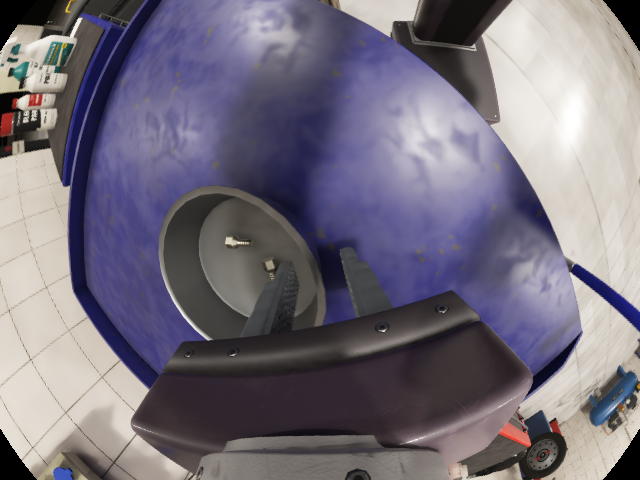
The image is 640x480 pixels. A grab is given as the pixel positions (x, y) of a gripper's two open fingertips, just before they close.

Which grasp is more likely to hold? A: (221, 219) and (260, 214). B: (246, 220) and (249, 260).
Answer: B

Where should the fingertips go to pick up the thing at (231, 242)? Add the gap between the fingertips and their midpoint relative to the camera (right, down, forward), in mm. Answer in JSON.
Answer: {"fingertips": [[243, 225], [244, 255]], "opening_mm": 35, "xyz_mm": [-82, 1, 232]}

